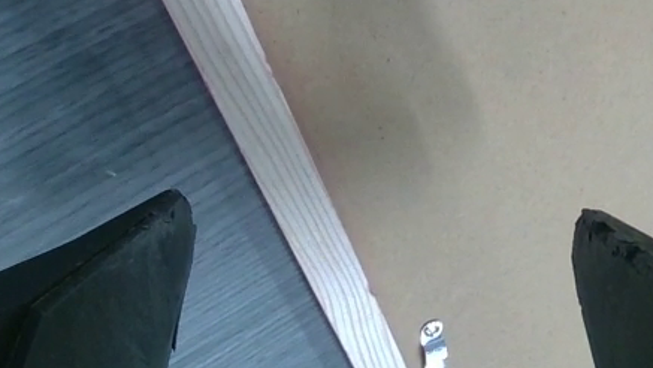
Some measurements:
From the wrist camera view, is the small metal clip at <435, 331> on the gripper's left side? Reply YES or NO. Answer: NO
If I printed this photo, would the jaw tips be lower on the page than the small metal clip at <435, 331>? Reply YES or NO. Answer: NO.
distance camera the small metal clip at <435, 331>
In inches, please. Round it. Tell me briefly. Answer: Estimated at 9in.
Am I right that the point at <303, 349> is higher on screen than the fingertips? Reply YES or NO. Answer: NO.
